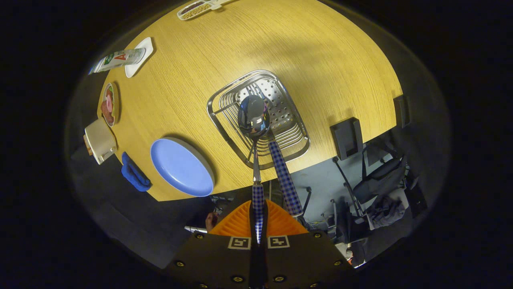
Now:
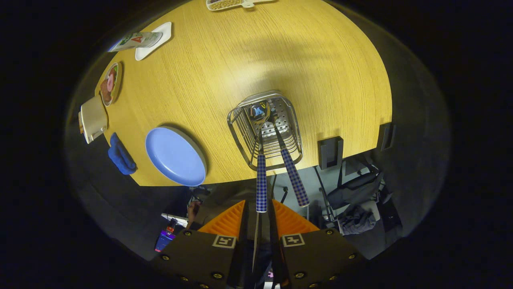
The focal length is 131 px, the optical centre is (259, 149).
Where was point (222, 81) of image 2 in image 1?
[210, 80]
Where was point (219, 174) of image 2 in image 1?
[229, 181]
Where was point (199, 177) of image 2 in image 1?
[208, 186]
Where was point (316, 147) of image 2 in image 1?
[329, 133]
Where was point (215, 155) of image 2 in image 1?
[219, 160]
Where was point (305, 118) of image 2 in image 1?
[309, 102]
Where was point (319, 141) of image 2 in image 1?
[331, 126]
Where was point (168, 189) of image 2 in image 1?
[189, 203]
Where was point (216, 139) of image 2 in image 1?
[217, 142]
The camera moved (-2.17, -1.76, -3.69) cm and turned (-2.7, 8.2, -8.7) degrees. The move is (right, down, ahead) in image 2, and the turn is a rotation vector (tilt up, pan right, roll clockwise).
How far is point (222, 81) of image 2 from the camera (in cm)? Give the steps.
In image 1: (210, 80)
Lens distortion: too large to triangulate
Estimated depth ≈ 20.8 cm
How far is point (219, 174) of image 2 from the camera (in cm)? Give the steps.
In image 1: (229, 181)
Lens distortion: too large to triangulate
Estimated depth ≈ 34.7 cm
